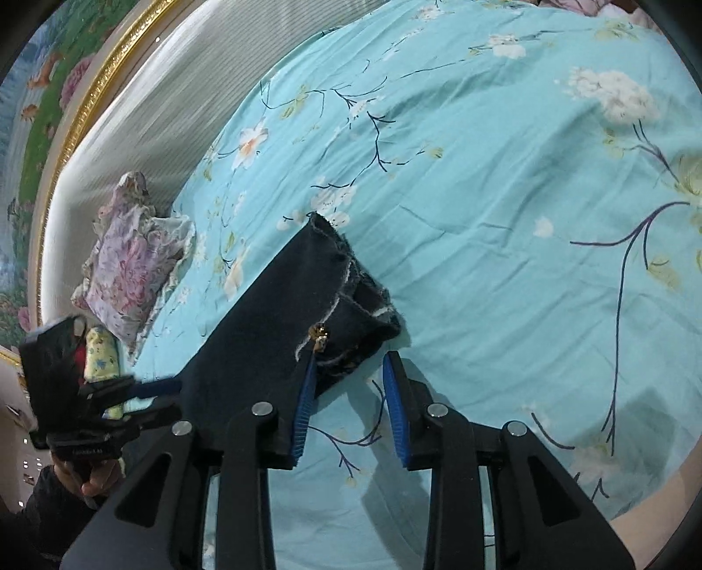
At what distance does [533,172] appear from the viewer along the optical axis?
0.111 m

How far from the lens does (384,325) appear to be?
0.452 feet

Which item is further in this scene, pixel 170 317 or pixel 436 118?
pixel 170 317

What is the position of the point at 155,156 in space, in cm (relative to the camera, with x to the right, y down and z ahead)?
(-41.8, -28.7, 42.0)

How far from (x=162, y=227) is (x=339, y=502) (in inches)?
22.09

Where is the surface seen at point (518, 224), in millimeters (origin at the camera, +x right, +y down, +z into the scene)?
(85, -33, 114)

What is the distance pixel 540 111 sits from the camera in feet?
0.363

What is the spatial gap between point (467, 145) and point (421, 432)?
0.166 metres

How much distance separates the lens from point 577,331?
0.274 feet

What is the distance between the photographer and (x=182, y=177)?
480mm

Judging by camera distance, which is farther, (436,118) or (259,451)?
(436,118)

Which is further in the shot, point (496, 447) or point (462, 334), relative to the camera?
point (462, 334)

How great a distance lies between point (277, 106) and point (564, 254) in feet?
1.513

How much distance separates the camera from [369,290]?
0.150m

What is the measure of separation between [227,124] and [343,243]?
1.478 ft

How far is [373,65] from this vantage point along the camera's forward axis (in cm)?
26.7

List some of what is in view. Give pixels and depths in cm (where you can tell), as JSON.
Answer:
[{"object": "floral pillow", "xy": [127, 271], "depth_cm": 44.2}, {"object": "yellow cushion", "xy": [101, 355]}, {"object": "gold button", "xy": [319, 338], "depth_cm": 13.7}, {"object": "padded headboard", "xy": [167, 109], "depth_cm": 37.4}]

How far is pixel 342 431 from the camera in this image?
0.145 meters
